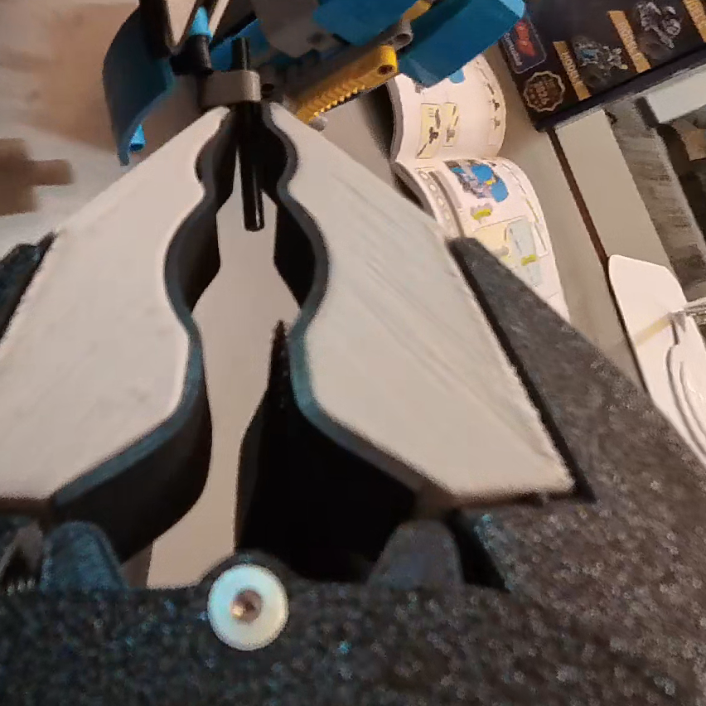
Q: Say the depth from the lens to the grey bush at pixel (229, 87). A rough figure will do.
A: about 137 mm
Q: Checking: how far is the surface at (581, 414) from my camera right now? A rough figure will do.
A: about 79 mm
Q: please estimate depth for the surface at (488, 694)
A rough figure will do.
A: about 57 mm
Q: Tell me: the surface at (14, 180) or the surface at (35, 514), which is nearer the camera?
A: the surface at (35, 514)
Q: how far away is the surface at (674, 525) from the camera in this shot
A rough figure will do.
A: about 72 mm
